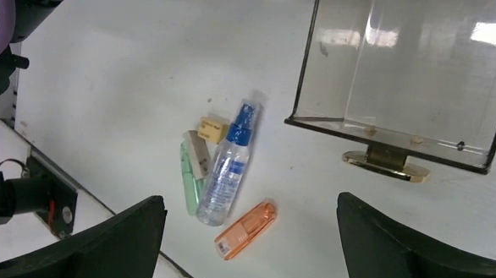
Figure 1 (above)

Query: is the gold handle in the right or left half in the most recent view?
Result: right
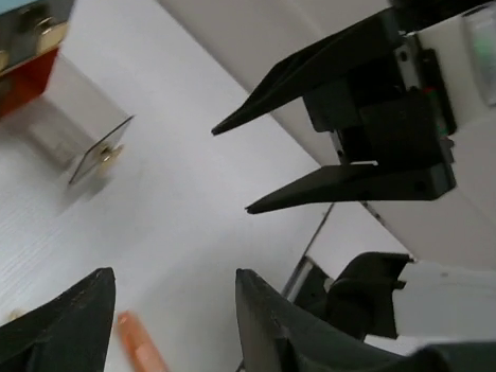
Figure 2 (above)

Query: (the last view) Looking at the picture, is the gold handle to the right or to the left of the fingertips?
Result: left
